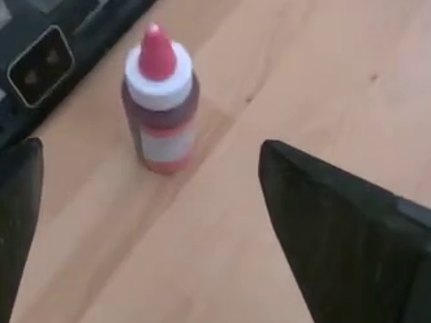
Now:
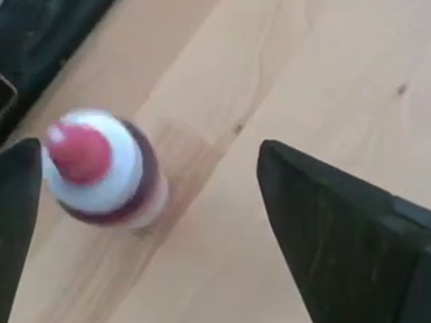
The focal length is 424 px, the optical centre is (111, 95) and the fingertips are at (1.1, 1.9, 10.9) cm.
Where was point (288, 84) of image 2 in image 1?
[287, 70]
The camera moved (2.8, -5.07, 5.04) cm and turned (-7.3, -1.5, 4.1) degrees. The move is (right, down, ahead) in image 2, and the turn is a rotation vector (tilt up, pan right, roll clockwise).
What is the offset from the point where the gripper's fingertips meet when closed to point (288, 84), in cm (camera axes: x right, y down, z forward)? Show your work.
Same point in image 1: (287, 70)
Lens distortion: small
Corrected for the turn = (287, 70) rotated by (7.3, 1.5, -4.1) degrees = (299, 1)
Disparity in y = 1 - 84 = -83 px
Pixels from centre = 1 - 95 = -94 px
Depth = (focal length * move down - pixels from centre * move ahead) / disparity = (424 * (-5.07) - (-94) * 5.04) / (-83) = (-2149.68 - (-473.76)) / (-83) = -1675.92 / (-83) = 20.2 cm
Right of the camera = (x - centre x) * depth / focal length = (288 - 111) * 20.2 / 424 = 8.4 cm
Down from the camera = (y - centre y) * depth / focal length = (84 - 95) * 20.2 / 424 = -0.5 cm
Offset = (right, down, depth) - fingertips = (8.4, -0.5, 20.2) - (1.1, 1.9, 10.9) = (7.3, -2.4, 9.3) cm
Between the fingers? no
